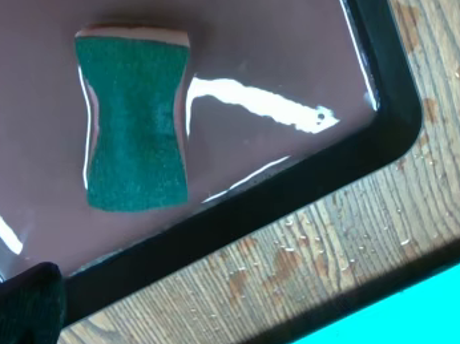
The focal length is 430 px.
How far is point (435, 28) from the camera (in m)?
0.262
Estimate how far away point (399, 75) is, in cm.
23.5
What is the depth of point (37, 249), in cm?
25.1
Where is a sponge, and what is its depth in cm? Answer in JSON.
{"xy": [132, 59], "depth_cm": 20.0}
